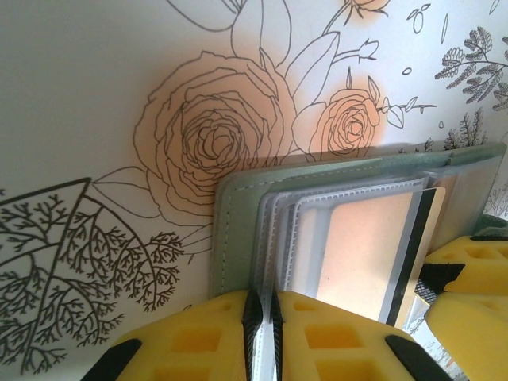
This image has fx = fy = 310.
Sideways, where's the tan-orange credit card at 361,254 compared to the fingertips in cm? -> 3.4 cm to the right
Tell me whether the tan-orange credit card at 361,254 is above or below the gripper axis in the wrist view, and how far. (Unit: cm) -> 0.7 cm up
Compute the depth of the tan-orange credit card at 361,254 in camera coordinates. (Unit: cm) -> 10.4 cm
